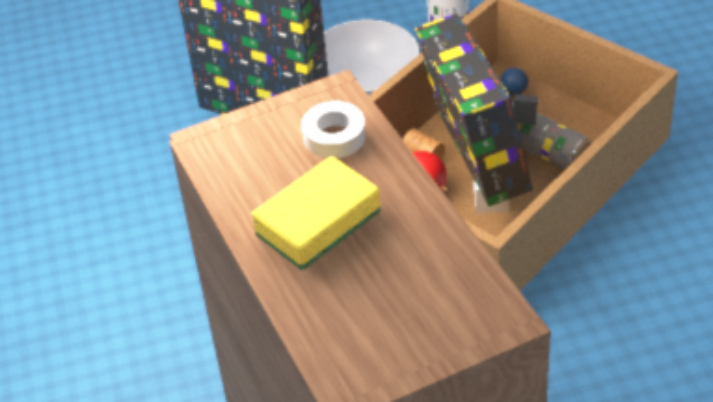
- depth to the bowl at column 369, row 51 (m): 2.0
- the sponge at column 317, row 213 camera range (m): 1.1
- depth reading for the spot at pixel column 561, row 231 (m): 1.7
